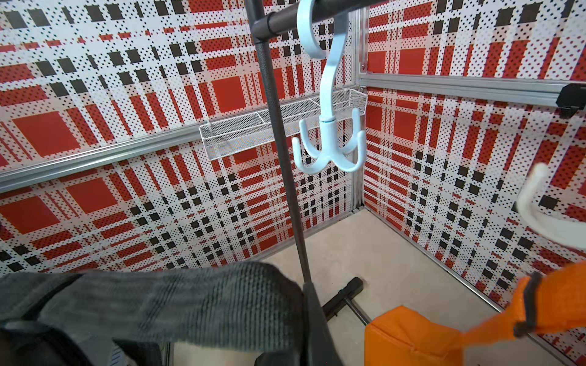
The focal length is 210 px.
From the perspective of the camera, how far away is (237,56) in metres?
0.49

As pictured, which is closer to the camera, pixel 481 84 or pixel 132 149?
pixel 481 84

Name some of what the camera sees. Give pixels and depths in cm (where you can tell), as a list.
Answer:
- strap (496, 324)
- light blue hook (328, 148): 18.8 cm

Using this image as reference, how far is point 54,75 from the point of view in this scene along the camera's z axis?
37.4cm

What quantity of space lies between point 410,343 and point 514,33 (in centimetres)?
46.4

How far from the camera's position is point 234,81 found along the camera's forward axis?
510mm

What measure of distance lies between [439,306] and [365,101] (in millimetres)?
522

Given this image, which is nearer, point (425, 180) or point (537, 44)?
point (537, 44)

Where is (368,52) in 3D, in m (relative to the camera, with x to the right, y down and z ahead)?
(0.214, -0.348, 0.598)

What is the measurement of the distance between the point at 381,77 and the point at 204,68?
45.1cm

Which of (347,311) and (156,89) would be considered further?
(347,311)

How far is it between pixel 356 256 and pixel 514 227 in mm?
368

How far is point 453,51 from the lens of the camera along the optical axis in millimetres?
413

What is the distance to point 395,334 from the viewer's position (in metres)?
0.25

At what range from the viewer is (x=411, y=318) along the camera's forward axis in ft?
0.76

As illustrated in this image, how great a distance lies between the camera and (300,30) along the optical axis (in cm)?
14.6

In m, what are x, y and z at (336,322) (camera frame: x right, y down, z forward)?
(0.101, 0.325, 0.500)

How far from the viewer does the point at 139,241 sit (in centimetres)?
55.9
